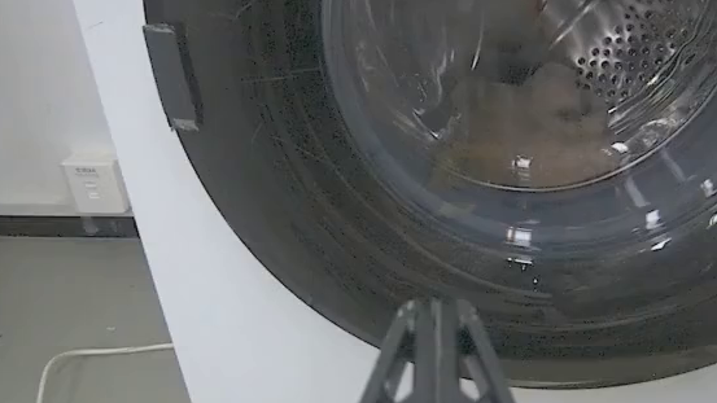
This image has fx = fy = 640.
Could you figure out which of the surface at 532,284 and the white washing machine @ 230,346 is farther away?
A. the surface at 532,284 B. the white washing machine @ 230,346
B.
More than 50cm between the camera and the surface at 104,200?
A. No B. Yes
B.
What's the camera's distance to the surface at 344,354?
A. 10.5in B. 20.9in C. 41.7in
B.
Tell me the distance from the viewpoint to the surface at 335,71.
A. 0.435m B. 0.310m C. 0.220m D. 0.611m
A.
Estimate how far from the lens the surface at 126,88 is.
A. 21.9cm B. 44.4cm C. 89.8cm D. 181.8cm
B.
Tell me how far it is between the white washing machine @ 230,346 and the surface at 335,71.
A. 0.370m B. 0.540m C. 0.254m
C.
